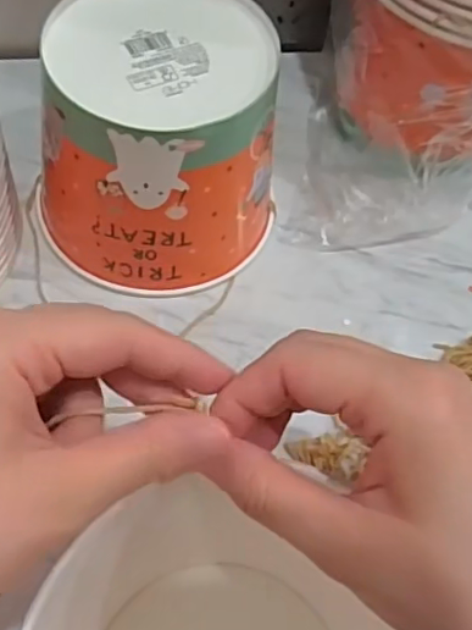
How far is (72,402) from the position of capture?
0.758 ft

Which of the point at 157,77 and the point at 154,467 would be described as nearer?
the point at 154,467

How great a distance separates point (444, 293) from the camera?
471 millimetres

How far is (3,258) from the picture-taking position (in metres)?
0.425

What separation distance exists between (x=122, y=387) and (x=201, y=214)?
0.178m

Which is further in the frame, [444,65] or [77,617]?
[444,65]

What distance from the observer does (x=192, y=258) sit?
423 millimetres

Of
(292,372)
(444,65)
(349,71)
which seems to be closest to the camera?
(292,372)

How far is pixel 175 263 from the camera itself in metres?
0.423

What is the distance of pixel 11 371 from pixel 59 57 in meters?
0.230

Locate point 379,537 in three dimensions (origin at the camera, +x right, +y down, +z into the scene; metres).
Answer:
(0.041, 0.064, 0.202)

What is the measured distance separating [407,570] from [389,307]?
11.00 inches

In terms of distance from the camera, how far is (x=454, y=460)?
0.197 m

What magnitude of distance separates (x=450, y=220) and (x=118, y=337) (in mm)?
356

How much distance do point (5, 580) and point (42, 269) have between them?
0.943 ft

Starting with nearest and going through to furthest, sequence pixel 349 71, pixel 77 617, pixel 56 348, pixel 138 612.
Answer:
pixel 56 348
pixel 77 617
pixel 138 612
pixel 349 71

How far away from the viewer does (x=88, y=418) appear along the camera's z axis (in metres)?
0.234

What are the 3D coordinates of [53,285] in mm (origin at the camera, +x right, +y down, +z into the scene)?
(-120, -20, 439)

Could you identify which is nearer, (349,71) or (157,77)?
(157,77)

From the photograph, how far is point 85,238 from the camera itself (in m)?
0.415

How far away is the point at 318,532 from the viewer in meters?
0.209

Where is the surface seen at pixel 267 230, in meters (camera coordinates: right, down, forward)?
(0.022, -0.060, 0.475)

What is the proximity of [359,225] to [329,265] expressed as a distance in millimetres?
34
